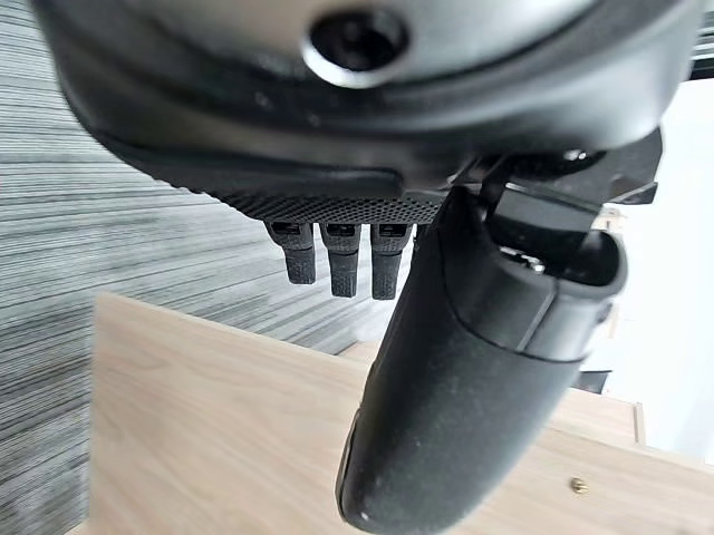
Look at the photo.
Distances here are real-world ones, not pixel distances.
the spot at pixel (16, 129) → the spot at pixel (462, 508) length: 70.4 centimeters
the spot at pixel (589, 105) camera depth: 4.3 centimeters
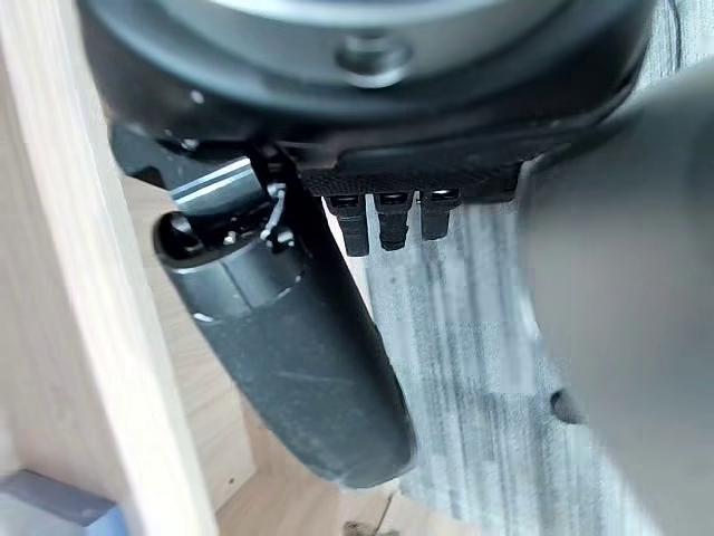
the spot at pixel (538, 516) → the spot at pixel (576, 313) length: 74.4 centimeters
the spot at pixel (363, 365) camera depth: 6.8 centimeters
